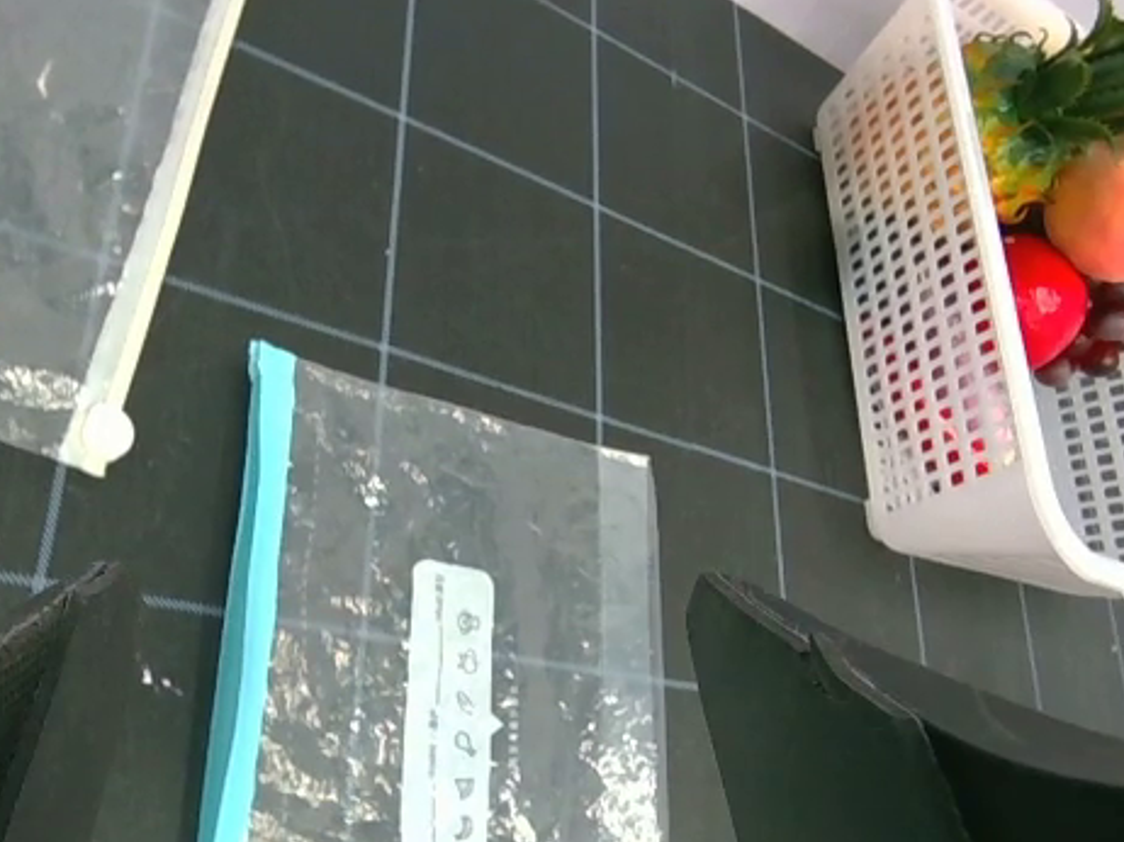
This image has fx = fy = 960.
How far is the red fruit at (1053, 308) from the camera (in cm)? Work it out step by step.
Real size: about 6.4 cm
Edges: (1038, 236), (1062, 350)
Size in the image = sqrt((1062 - 1038)^2 + (350 - 236)^2) = 116 px
Depth = focal length * real size / size in the image = 960 * 6.4 / 116 = 53.0 cm
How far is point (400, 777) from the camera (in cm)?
31.0
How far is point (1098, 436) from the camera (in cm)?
57.7
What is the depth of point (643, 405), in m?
0.42
